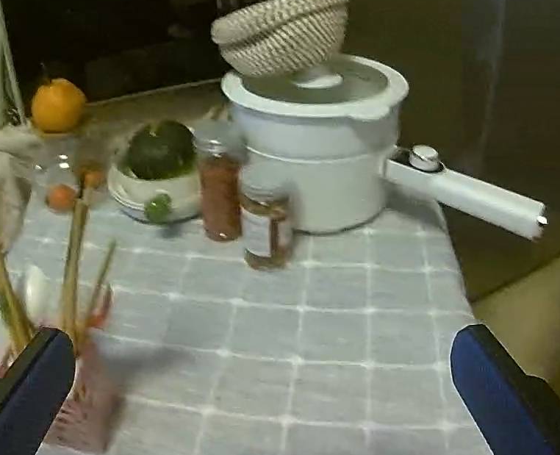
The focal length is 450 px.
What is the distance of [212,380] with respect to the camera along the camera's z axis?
16.35 inches

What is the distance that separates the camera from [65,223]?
607 mm

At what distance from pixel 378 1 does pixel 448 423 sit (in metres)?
0.69

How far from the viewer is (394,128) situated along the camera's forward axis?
53.0cm

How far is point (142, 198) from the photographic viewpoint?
22.44 inches

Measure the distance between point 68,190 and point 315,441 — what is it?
1.641ft

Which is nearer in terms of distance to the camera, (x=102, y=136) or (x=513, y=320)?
(x=102, y=136)

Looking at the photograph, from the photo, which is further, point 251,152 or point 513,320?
point 513,320

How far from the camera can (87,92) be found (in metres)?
0.65

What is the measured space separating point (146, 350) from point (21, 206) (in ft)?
1.38

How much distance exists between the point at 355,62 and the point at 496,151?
0.833ft

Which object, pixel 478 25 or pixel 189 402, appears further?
pixel 478 25

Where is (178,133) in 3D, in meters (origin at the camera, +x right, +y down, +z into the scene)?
(-0.139, -0.129, 0.603)

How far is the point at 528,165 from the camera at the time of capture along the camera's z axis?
68.4 centimetres

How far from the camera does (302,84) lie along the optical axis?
53.5cm

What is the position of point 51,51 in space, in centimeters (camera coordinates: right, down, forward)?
(-34.6, -26.4, 58.4)

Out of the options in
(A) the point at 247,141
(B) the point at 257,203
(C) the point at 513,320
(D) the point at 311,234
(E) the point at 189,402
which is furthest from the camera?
(C) the point at 513,320

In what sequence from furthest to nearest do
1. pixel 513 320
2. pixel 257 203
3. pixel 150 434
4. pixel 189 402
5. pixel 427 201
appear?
pixel 513 320
pixel 427 201
pixel 257 203
pixel 189 402
pixel 150 434

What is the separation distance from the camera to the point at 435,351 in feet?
1.41

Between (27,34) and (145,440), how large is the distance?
1.884 ft

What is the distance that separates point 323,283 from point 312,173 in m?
0.13

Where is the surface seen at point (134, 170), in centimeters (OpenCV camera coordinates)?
(-19.8, -7.6, 59.3)

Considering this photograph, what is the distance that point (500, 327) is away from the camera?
0.83 meters
